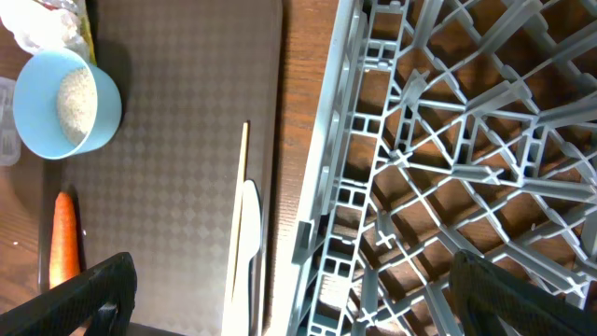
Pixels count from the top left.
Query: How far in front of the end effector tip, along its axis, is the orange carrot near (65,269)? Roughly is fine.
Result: 20 cm.
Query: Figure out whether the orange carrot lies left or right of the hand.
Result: Left.
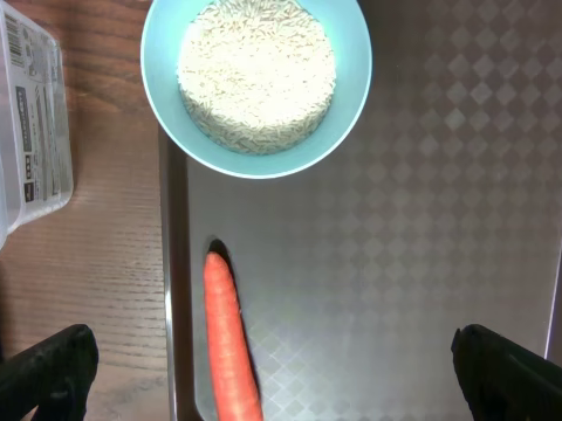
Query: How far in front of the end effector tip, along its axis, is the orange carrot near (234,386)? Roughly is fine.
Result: 10 cm.
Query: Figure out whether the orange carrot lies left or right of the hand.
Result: Left.
